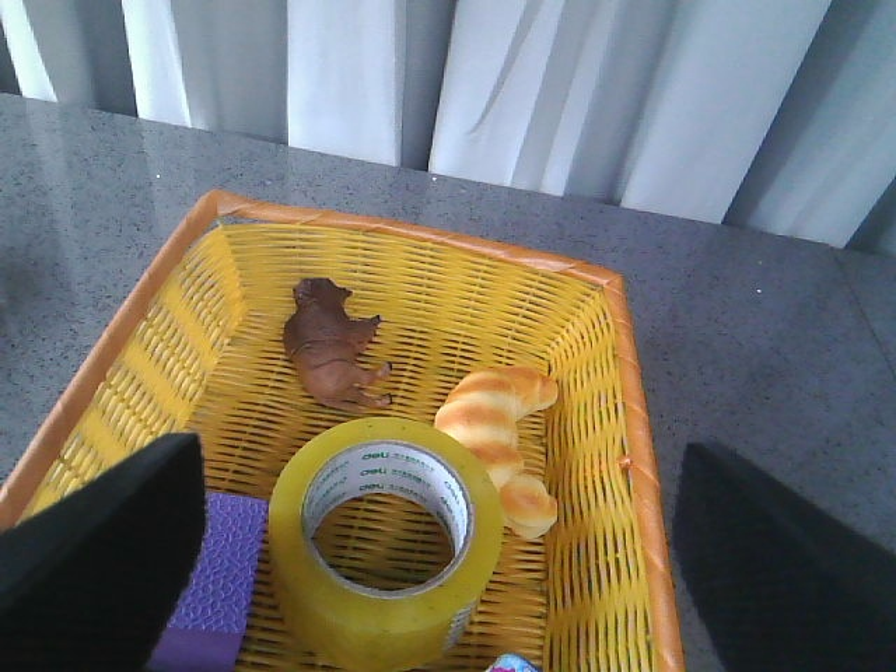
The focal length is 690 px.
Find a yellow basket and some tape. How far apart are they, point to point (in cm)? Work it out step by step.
Yellow basket: pixel (188, 357), depth ≈ 40.3 cm
Tape: pixel (366, 629), depth ≈ 29.0 cm
Offset in the image plane ≈ 15.8 cm
Depth offset = 40.3 − 29.0 = 11.3 cm
Total distance = √(offset in the image plane² + depth offset²) = √(15.8² + 11.3²) = 19.4 cm
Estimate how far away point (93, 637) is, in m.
0.08
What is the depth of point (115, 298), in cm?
46.8
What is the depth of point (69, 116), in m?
0.61
